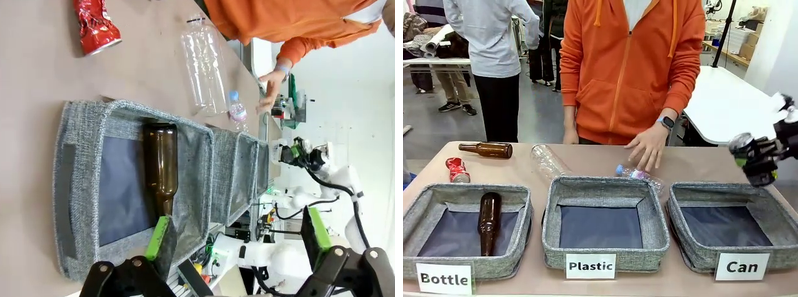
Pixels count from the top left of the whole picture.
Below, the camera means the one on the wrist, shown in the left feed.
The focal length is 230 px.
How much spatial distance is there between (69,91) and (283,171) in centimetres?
316.5

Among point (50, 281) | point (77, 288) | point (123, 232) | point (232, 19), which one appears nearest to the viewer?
point (50, 281)

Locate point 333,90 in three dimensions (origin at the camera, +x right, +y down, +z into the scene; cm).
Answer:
(203.5, -88.0, 301.7)

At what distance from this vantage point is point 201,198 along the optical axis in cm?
45.6

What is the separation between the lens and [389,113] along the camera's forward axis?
2.624 m

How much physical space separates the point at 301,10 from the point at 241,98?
411 mm

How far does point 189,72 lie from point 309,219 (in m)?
0.463

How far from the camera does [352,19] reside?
54.4cm

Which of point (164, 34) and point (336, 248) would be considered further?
point (164, 34)

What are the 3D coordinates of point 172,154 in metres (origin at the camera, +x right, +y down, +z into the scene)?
(-0.041, 0.009, 0.382)

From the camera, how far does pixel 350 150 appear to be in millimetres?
2880

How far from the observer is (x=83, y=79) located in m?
0.268

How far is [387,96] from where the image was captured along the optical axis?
8.619 feet

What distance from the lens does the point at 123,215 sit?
0.340 metres

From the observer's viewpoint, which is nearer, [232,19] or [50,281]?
[50,281]

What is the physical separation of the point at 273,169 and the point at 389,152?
6.539 ft

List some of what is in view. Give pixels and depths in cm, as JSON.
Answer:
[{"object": "red can", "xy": [95, 25], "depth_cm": 23.6}]

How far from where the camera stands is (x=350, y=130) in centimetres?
289.7
